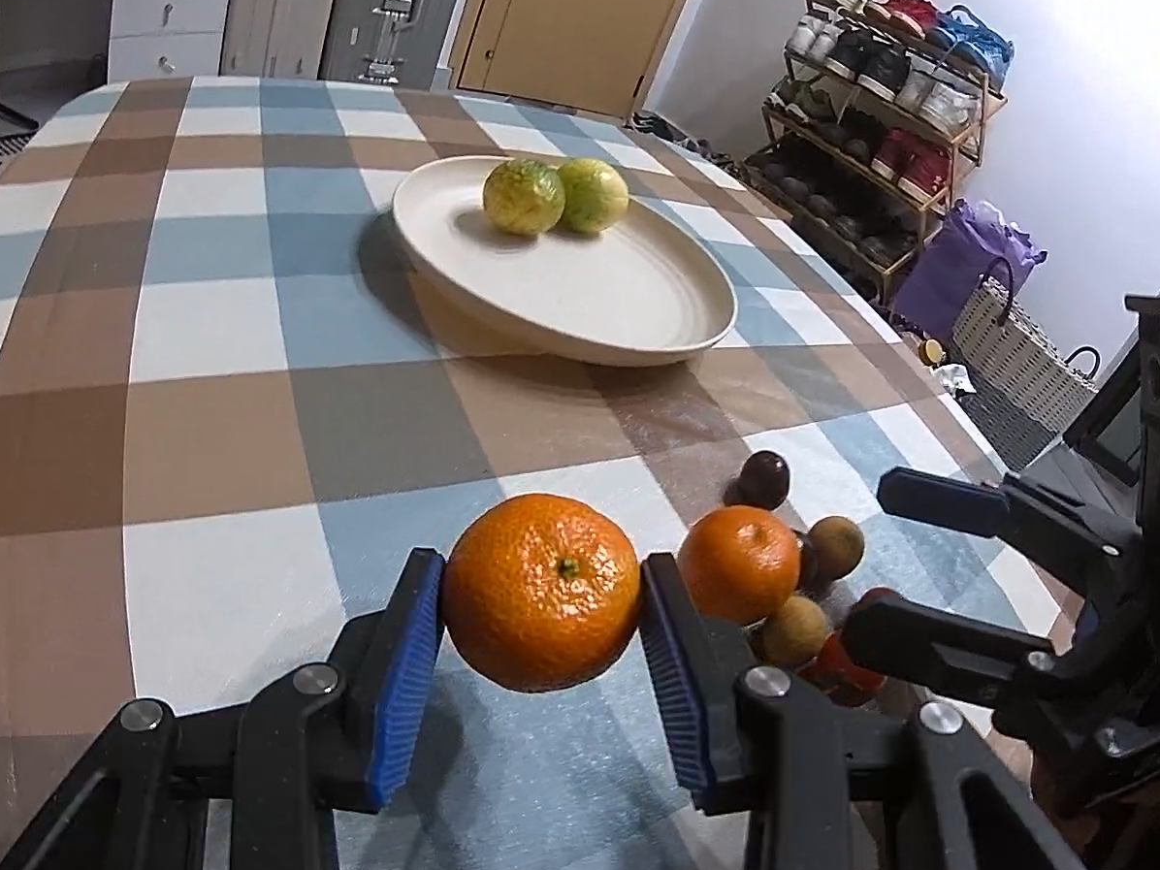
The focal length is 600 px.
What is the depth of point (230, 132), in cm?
35.8
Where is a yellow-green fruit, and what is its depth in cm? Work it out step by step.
Pixel: (521, 194)
Edge pixels: (482, 197), (564, 197)
Apparent size = 564 - 482 = 82 px
Actual size ≈ 4.7 cm
Depth = focal length * actual size / apparent size = 600 * 4.7 / 82 = 34.4 cm
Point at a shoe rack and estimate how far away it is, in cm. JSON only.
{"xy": [969, 142], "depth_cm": 122.8}
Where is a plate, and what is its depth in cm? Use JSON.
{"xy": [634, 295], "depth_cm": 34.1}
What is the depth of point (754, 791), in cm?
6.4
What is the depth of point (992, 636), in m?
0.101
